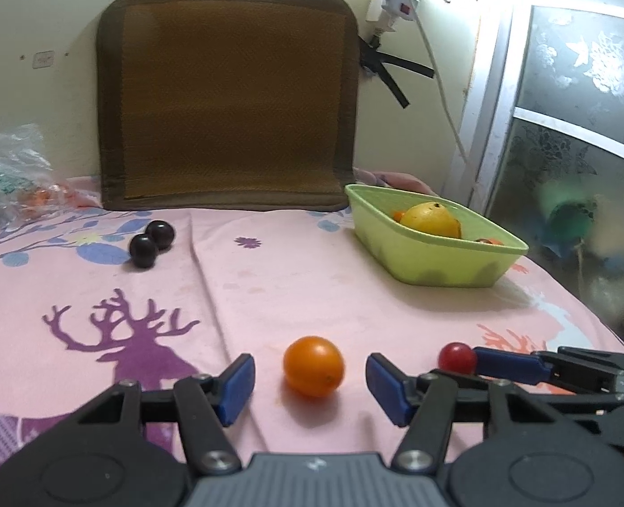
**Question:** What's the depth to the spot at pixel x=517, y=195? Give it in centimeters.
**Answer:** 57.4cm

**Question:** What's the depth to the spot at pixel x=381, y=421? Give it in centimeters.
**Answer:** 15.2cm

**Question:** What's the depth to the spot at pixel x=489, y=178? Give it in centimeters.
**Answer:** 61.7cm

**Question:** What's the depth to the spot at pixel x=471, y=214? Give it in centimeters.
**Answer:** 40.2cm

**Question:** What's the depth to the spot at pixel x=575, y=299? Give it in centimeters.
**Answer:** 34.1cm

